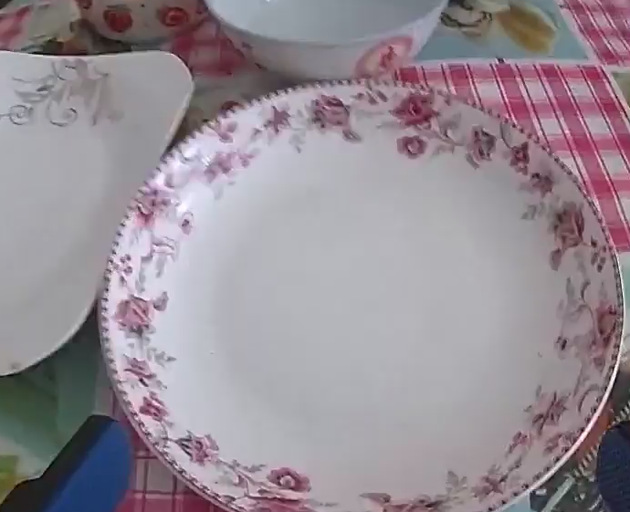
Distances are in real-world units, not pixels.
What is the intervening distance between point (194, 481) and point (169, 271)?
0.086 meters

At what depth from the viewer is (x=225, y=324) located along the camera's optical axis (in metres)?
0.201

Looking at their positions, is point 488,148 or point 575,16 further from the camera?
point 575,16

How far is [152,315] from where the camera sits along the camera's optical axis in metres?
0.193

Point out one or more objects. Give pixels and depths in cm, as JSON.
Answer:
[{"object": "floral plate", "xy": [363, 298], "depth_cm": 20.4}, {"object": "pale bowl", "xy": [328, 0], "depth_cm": 27.1}]

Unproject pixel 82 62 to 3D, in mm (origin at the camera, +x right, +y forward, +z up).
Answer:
(-123, 263, 100)

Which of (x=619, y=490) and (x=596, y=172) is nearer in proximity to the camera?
(x=619, y=490)

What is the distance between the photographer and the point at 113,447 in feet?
0.310

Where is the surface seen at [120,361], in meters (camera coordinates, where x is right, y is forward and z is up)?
(-0.063, 0.170, -0.034)

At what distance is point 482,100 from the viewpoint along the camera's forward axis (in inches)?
10.37

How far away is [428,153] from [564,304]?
8.6 cm

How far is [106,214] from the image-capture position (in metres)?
0.221

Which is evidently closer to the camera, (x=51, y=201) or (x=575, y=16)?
(x=51, y=201)

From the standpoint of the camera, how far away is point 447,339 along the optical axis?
19.5cm

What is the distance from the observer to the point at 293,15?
26.6cm

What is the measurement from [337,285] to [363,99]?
8.2 centimetres

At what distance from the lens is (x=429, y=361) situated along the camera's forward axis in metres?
0.191

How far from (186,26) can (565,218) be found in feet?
0.772
